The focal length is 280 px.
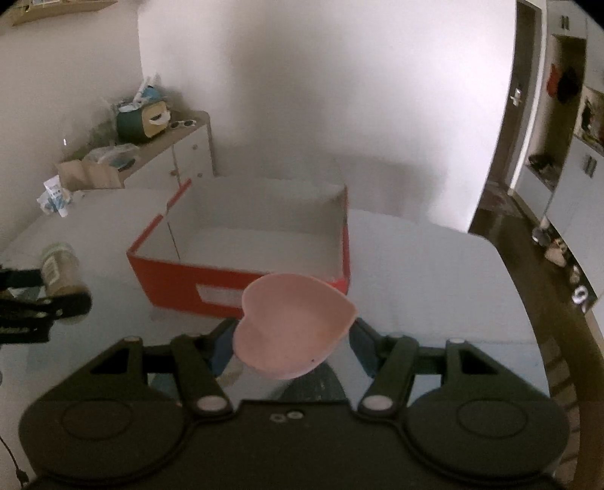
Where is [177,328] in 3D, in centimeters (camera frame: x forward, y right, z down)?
(35.1, -16.2, 9.7)

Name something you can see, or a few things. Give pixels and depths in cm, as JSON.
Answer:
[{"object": "pink heart-shaped dish", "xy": [295, 323], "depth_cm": 14.4}]

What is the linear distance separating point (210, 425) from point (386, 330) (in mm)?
332

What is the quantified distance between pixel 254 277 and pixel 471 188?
117.9 centimetres

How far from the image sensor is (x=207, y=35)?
0.839 meters

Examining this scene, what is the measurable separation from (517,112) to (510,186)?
0.781 meters

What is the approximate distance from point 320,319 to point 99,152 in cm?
87.8

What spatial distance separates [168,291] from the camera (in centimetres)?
33.6

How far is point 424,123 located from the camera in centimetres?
94.0

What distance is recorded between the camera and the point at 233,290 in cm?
31.1

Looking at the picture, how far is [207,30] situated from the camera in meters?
0.824

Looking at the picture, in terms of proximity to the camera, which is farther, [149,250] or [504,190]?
[504,190]

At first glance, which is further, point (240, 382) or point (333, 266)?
point (333, 266)

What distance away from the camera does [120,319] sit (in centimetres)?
35.5

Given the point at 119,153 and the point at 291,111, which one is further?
the point at 291,111

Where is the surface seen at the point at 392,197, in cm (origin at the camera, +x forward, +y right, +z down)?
(118.9, 42.8, -26.9)

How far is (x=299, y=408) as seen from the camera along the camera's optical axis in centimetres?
6.0

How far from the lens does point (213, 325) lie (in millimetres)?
356
